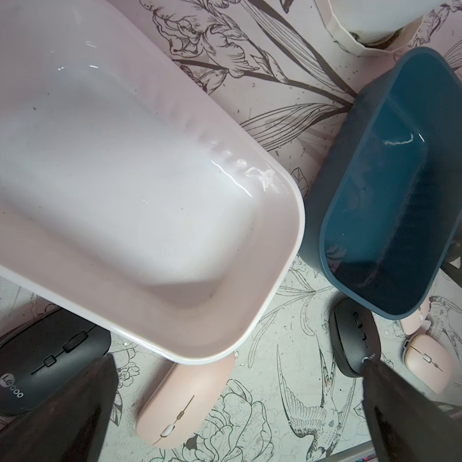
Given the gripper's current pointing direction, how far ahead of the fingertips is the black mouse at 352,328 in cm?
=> 16.7 centimetres
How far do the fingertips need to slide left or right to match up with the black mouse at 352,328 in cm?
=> right: 13.7 centimetres
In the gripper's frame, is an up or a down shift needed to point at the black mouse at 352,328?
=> down
